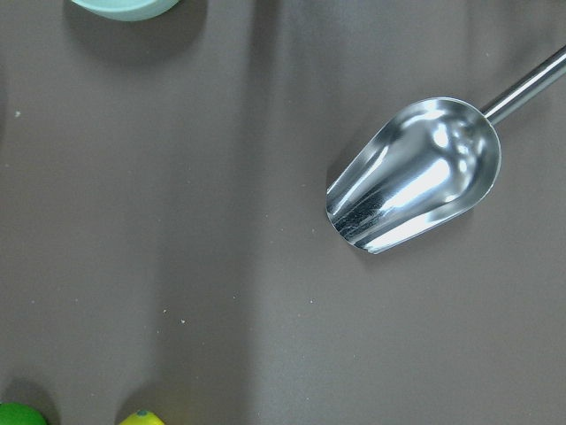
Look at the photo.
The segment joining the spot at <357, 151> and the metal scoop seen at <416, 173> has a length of five centimetres.
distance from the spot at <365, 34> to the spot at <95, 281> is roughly thirty-three centimetres
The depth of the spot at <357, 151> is thirty-seven centimetres.
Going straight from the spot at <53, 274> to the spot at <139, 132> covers fifteen centimetres.
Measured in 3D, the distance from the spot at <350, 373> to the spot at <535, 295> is eighteen centimetres.
